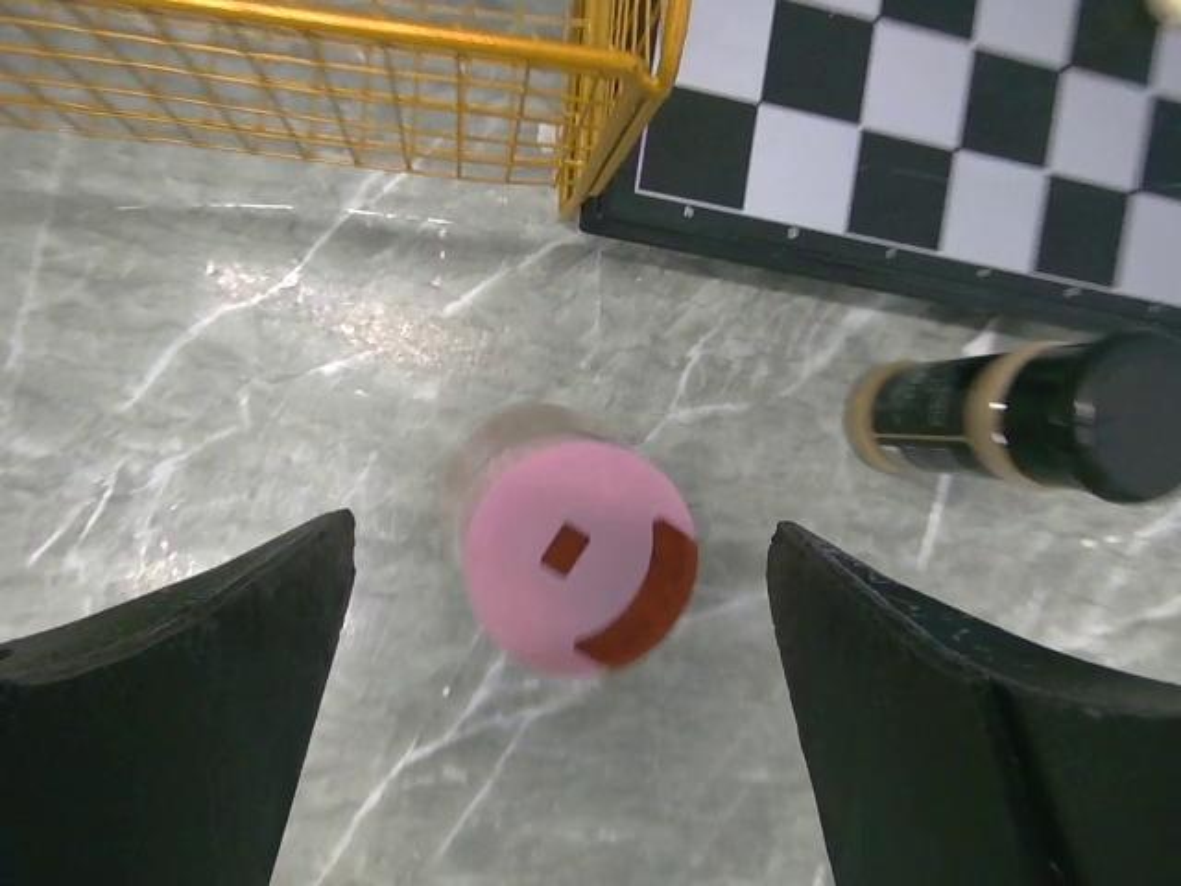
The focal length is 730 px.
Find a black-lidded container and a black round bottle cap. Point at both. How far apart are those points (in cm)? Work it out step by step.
Black-lidded container: pixel (1052, 414), depth ≈ 16.7 cm
Black round bottle cap: pixel (1126, 410), depth ≈ 16.1 cm
Difference across the image ≈ 1.3 cm
Depth difference = 16.7 - 16.1 = 0.6 cm
Total distance = √(difference across the image² + depth difference²) = √(1.3² + 0.6²) = 1.4 cm
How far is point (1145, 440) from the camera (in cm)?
16.2
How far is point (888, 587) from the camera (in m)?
0.105
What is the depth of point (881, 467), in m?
0.260
